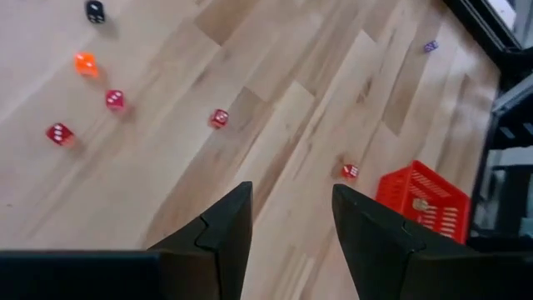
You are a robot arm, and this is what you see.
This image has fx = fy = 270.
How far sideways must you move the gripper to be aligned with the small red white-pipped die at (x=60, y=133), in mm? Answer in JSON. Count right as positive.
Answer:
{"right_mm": -174}
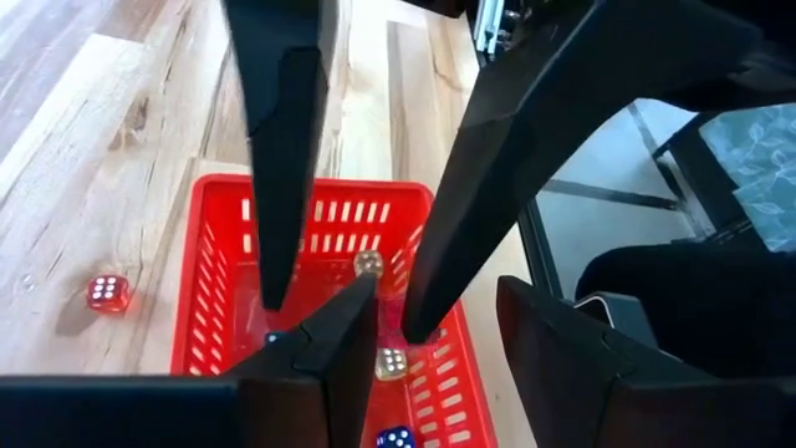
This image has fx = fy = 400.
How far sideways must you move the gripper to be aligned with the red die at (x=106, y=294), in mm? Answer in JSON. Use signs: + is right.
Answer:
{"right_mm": -146}
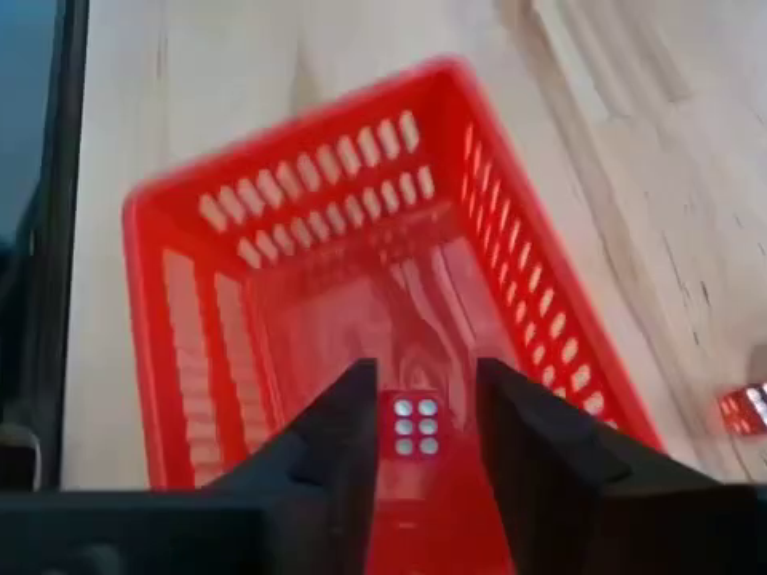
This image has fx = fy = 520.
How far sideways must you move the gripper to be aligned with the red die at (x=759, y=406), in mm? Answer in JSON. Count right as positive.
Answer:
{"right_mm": 92}
